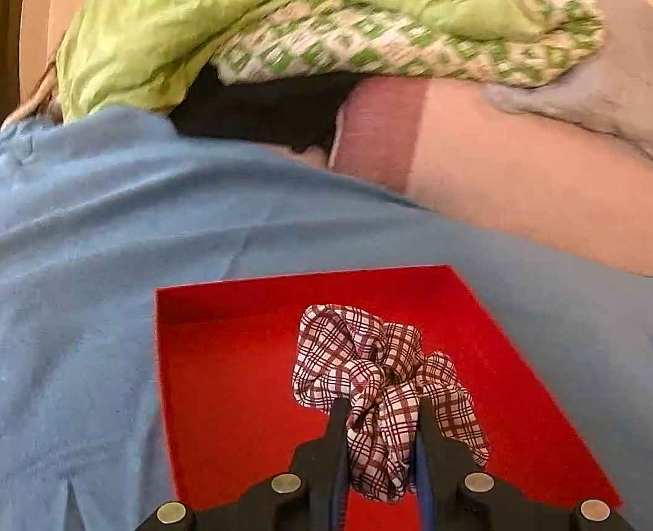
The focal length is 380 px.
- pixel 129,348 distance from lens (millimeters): 226
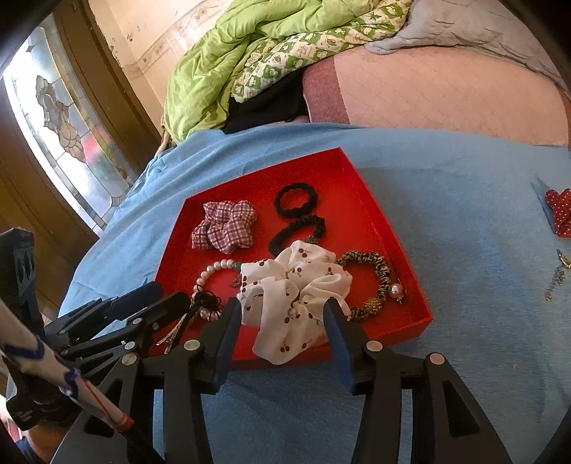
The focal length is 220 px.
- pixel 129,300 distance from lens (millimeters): 150
